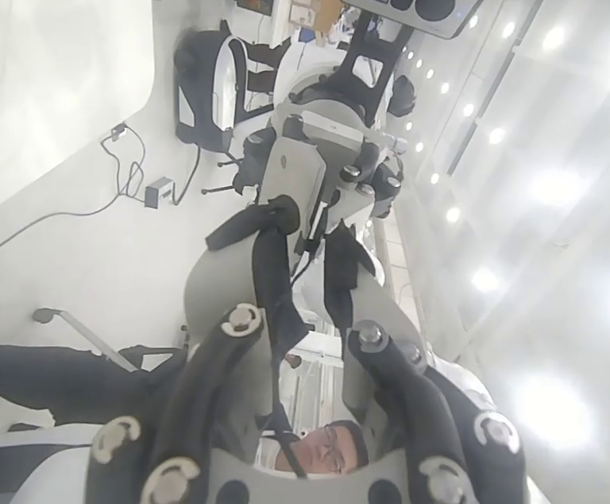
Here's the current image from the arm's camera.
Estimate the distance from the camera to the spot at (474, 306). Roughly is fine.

roughly 5.1 meters

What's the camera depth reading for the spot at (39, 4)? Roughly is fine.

roughly 0.3 meters

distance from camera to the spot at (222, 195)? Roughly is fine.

roughly 3.7 meters

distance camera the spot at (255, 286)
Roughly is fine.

roughly 0.1 meters

